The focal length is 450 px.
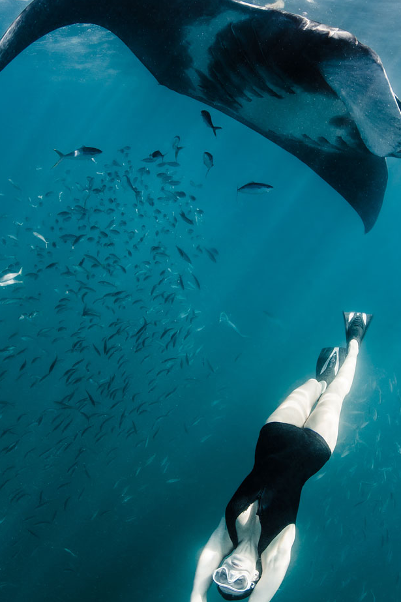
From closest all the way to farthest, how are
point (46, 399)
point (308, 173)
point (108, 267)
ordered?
point (108, 267) → point (46, 399) → point (308, 173)

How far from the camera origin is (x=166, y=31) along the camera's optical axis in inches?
153

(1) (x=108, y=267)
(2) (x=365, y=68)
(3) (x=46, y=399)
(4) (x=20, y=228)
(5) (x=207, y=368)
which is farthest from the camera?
(5) (x=207, y=368)

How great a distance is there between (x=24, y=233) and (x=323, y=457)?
95.5 feet

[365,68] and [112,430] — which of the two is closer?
[365,68]

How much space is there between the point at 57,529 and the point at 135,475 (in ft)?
7.04

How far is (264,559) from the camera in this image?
352 centimetres

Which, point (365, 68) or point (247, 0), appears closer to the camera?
point (365, 68)

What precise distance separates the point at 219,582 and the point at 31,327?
16239 mm

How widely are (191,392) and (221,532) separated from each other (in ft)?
40.3

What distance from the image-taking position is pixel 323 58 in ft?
9.18

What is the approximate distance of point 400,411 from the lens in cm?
1130

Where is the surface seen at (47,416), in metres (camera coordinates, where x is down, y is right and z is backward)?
(3.57, -4.69, -14.32)

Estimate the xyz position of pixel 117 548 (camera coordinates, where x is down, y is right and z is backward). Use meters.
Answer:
(5.44, -1.81, -10.08)

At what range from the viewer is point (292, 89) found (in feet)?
12.2

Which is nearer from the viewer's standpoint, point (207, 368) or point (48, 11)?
point (48, 11)

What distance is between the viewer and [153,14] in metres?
3.73

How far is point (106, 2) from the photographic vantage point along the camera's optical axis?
360cm

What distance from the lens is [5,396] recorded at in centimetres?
1378

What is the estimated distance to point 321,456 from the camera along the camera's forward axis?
3.75 m

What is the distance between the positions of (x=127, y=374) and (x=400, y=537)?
36.3 ft

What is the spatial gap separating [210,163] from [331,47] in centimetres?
444

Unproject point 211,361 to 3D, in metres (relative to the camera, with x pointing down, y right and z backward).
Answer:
(2.71, 0.53, -20.50)
